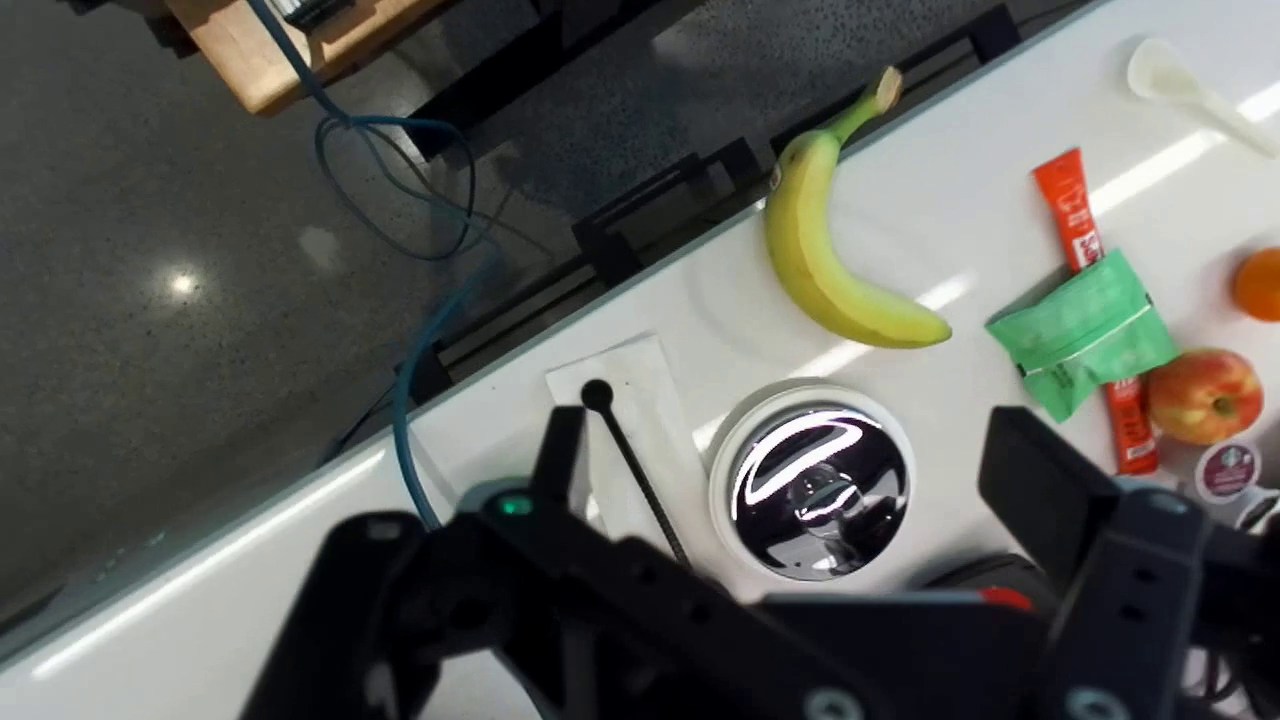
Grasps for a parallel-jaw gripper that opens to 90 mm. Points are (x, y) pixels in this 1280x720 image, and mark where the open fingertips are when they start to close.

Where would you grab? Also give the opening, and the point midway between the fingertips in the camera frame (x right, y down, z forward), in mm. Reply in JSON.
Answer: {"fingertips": [[392, 472], [433, 454]], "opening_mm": 29, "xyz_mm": [-154, 68, 490]}

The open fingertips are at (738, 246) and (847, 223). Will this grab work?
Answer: Yes

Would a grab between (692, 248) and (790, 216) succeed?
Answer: No

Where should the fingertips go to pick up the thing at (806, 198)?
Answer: [[750, 255], [838, 230]]

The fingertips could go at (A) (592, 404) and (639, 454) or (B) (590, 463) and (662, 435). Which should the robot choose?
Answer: B

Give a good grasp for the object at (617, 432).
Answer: [[612, 472], [652, 451]]

